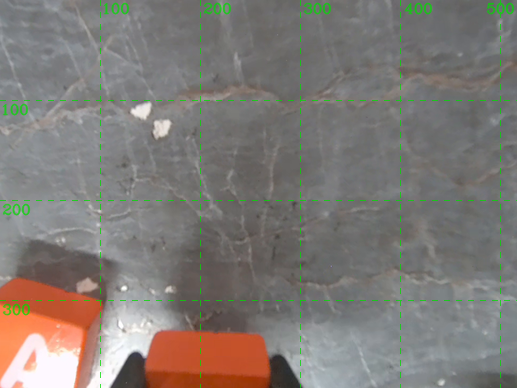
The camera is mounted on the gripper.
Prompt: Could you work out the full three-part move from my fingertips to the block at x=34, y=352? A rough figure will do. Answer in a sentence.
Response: In gripper coordinates, the offset from the fingertips to the block at x=34, y=352 is 50 mm to the left, 0 mm up and 4 mm forward.

